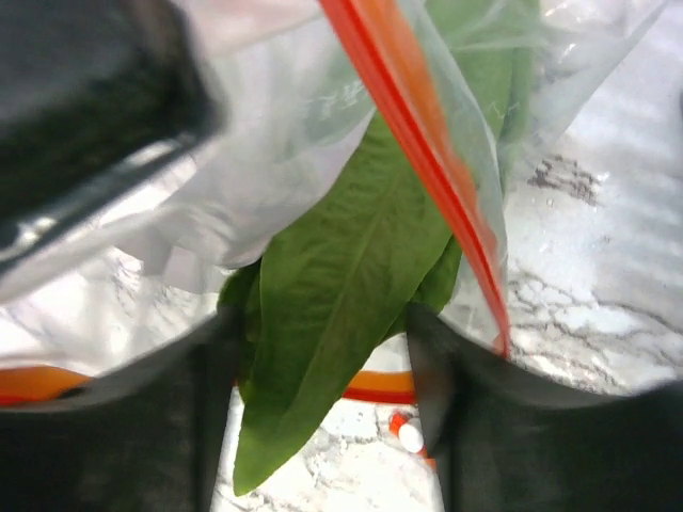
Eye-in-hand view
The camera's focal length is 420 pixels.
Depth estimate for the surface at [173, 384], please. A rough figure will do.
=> Maybe 8 cm.
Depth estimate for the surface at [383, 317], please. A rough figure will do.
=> Maybe 14 cm.
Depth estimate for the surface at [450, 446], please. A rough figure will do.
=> Maybe 8 cm.
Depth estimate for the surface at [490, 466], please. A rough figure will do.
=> Maybe 6 cm.
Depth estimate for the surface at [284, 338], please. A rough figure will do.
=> Maybe 13 cm.
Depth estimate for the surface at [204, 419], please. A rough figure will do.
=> Maybe 10 cm.
